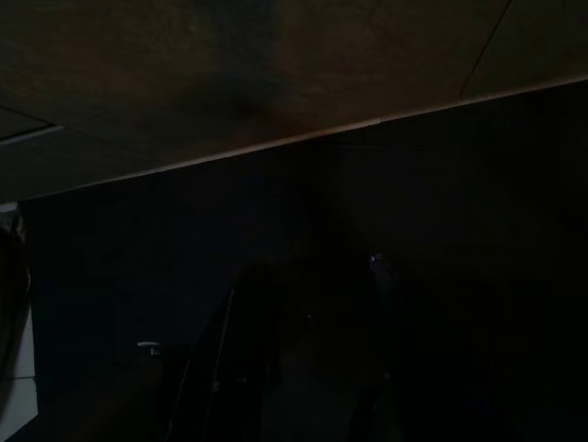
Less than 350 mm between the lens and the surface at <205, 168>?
no
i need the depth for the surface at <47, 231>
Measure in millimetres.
917 mm
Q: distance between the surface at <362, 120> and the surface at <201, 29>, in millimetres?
380 mm
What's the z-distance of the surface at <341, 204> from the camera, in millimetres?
729 mm
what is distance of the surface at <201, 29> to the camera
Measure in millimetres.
310 mm
